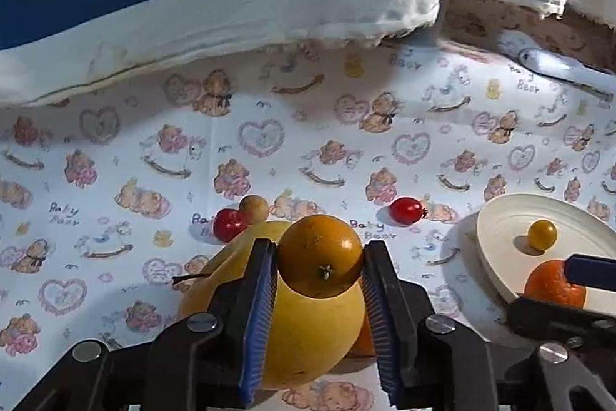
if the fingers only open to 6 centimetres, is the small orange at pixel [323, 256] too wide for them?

no

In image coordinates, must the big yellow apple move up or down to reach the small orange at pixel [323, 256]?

up

